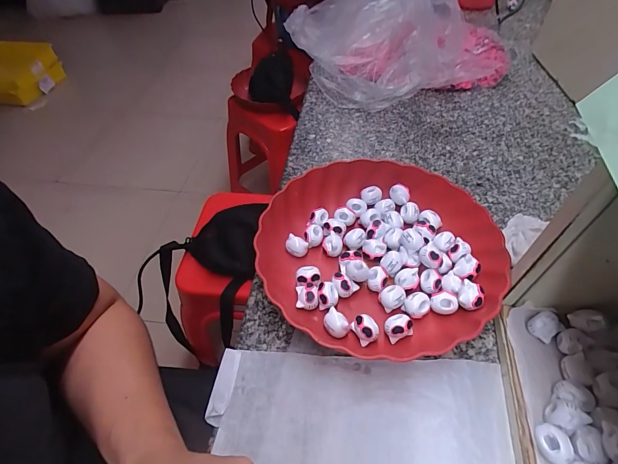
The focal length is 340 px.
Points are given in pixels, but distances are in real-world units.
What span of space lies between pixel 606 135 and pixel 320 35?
0.686 meters

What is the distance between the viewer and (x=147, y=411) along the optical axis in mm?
226

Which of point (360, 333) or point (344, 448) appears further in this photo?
point (360, 333)

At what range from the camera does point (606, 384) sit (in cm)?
26.3

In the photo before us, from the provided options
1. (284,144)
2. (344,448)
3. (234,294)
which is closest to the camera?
(344,448)

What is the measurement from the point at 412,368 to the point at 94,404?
0.253m

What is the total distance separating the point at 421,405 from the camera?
28.1cm

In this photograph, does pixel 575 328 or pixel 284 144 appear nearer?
pixel 575 328

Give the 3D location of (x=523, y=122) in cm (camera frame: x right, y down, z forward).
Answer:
(38.5, -19.7, 61.3)

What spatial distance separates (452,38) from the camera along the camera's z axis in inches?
23.61

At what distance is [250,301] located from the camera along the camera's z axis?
1.176ft

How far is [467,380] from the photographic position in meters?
0.293

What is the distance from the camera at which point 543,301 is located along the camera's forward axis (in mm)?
308

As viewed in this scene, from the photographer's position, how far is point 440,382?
0.960 feet

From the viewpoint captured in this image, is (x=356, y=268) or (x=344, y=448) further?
(x=356, y=268)

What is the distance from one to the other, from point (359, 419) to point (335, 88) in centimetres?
59.1

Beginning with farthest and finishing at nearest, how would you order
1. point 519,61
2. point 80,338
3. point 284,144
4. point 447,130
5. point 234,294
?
point 284,144
point 519,61
point 234,294
point 447,130
point 80,338

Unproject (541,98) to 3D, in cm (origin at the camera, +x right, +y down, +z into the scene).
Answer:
(46.3, -26.6, 68.0)

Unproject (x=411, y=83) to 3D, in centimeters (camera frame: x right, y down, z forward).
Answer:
(18.4, -26.6, 61.2)

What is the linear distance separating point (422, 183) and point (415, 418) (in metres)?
0.259

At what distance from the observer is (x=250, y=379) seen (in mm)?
306

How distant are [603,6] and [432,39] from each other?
0.492 m

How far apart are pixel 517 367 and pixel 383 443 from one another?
5.22 inches
